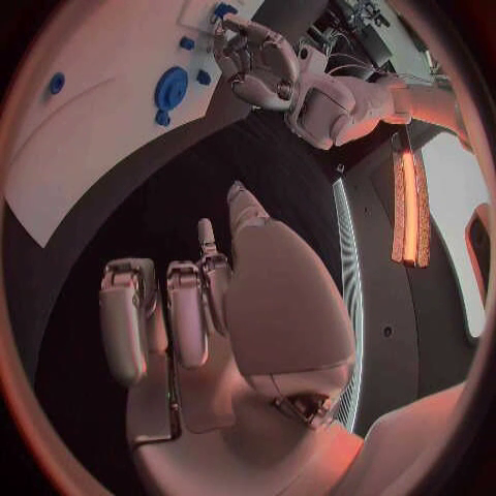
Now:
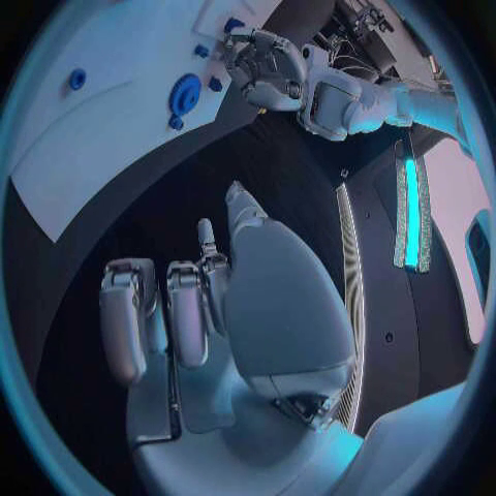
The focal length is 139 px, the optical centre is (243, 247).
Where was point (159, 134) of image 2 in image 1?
[145, 131]
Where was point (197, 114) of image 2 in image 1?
[185, 109]
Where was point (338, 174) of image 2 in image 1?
[334, 168]
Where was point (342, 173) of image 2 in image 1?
[338, 167]
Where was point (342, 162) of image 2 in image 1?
[338, 157]
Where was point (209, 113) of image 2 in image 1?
[198, 107]
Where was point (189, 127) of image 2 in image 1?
[177, 123]
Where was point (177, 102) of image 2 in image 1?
[162, 97]
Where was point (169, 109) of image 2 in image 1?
[155, 104]
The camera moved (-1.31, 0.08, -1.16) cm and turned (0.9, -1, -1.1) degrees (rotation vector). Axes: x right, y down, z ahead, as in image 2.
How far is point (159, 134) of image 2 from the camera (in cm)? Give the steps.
Same point in image 1: (145, 131)
Lens distortion: too large to triangulate
Depth by eye ~ 18.4 cm
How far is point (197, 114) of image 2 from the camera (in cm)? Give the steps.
Same point in image 1: (185, 109)
Lens distortion: too large to triangulate
Depth by eye ~ 23.8 cm
